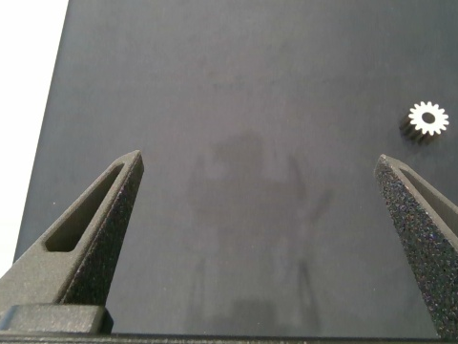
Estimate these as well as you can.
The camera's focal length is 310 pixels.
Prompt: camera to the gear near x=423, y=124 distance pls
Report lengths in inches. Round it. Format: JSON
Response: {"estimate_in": 13}

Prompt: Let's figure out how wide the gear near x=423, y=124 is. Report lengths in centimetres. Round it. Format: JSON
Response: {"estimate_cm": 4}

